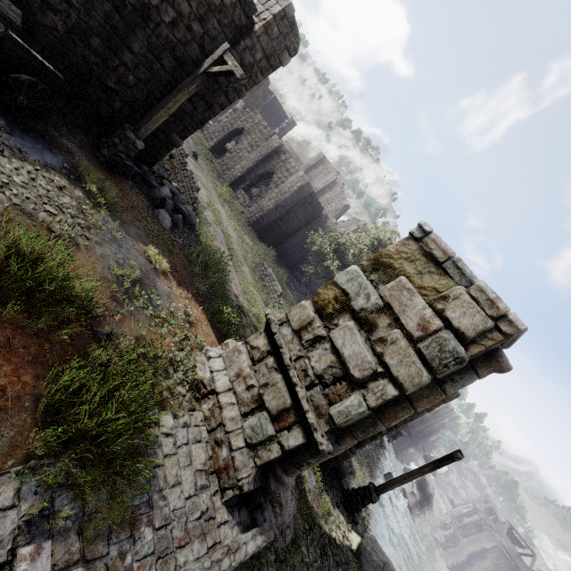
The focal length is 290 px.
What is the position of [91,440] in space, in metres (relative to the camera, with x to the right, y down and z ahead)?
(-2.56, 2.04, 3.77)

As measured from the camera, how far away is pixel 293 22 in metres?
8.94

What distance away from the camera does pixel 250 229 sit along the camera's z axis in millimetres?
21953

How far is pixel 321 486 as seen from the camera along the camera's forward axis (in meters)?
9.94

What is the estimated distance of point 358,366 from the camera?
17.3 feet

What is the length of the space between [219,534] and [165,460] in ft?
5.24

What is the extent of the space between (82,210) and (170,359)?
12.3 feet

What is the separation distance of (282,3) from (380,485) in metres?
16.9

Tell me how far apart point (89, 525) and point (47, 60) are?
35.0ft

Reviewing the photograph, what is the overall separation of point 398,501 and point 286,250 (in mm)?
25144

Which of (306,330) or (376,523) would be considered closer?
(306,330)

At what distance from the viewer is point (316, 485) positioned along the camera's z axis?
9438mm

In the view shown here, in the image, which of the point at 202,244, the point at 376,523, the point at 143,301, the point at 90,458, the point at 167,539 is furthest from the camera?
the point at 376,523

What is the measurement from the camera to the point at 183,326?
7.02 metres

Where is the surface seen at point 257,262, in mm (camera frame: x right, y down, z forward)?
(-1638, -1326, 16641)

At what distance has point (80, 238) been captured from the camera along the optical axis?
18.4 ft

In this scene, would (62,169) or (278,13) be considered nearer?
(62,169)

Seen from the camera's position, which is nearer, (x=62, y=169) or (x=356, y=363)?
(x=356, y=363)

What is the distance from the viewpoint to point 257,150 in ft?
81.1

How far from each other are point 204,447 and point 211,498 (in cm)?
87

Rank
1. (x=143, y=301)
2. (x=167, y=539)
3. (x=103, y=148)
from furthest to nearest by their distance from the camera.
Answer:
(x=103, y=148)
(x=143, y=301)
(x=167, y=539)

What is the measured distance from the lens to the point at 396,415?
5387 millimetres

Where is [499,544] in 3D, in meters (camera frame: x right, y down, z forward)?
(35.11, 42.58, 46.91)
